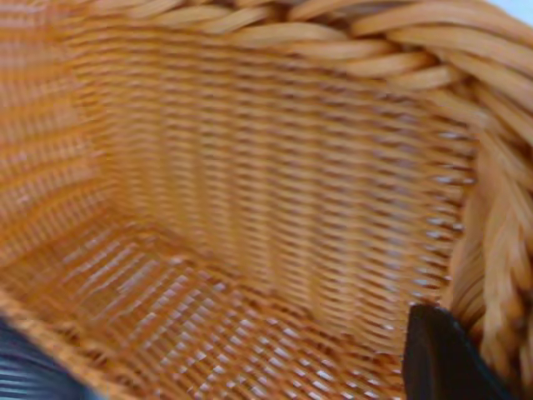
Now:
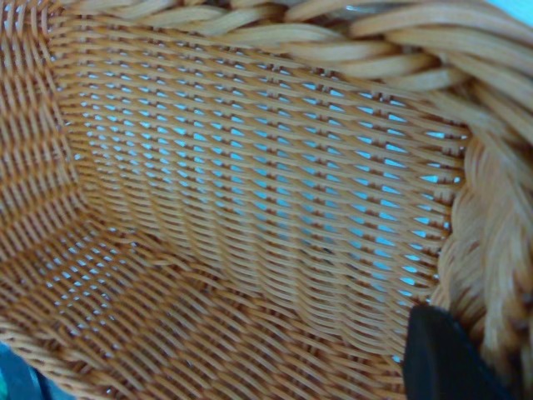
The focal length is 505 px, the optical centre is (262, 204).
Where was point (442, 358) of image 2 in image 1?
on the gripper
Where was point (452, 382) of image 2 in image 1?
on the gripper
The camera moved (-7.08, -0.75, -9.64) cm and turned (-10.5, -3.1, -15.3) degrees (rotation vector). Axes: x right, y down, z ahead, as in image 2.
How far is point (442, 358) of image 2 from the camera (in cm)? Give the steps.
Same point in image 1: it moves with the camera, so can't triangulate
Depth by eye ≈ 9.8 cm
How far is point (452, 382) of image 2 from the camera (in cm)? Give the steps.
Same point in image 1: it moves with the camera, so can't triangulate
Depth by eye ≈ 9.1 cm
